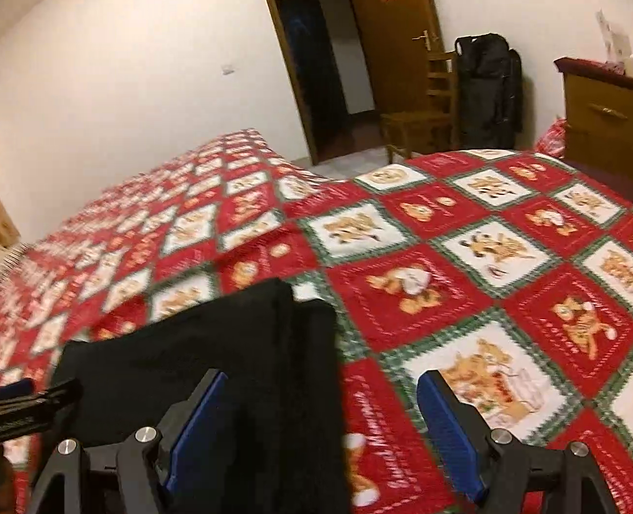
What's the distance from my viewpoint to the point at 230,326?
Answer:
around 17 centimetres
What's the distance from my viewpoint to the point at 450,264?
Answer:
around 23 centimetres
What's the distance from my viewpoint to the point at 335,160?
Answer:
around 263 centimetres
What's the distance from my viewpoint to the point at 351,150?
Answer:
around 279 centimetres
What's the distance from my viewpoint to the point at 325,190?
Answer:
around 39 centimetres
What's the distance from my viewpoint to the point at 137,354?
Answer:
around 18 centimetres
